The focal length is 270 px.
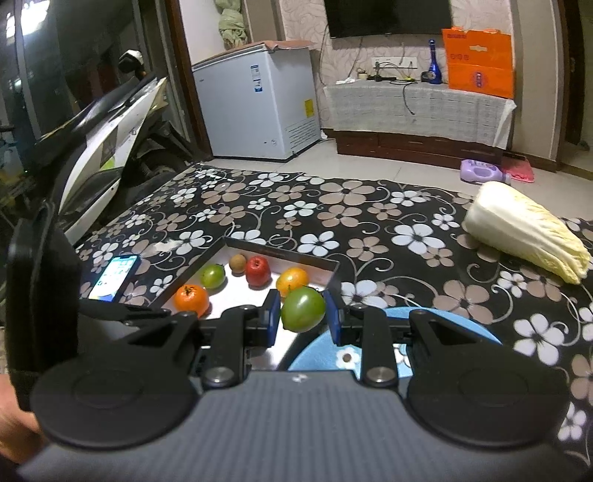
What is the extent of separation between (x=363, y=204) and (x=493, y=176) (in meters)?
1.272

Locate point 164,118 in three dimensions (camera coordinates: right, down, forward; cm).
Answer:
(-70.9, -57.0, 121.8)

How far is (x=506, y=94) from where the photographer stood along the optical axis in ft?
3.526

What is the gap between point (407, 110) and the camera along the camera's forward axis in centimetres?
148.3

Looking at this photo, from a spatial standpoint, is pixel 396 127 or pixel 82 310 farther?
pixel 396 127

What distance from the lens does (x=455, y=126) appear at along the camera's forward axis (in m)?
1.370

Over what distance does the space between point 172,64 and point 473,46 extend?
226.4 cm

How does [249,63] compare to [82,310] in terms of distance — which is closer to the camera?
[82,310]

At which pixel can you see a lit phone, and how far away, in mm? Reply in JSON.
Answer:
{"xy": [115, 278], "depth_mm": 374}

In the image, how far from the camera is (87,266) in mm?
438

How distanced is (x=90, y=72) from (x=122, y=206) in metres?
1.683

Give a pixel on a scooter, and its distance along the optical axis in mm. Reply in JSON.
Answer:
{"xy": [111, 122], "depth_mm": 907}

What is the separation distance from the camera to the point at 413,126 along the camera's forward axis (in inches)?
60.00

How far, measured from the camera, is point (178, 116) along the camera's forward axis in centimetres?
209.6

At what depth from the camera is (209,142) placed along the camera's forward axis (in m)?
2.256

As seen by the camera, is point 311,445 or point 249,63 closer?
point 311,445

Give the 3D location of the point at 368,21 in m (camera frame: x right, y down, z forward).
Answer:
(0.493, -1.500, 1.541)

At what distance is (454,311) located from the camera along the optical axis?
0.844ft

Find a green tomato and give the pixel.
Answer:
(303, 309)

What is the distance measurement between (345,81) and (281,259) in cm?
182.7
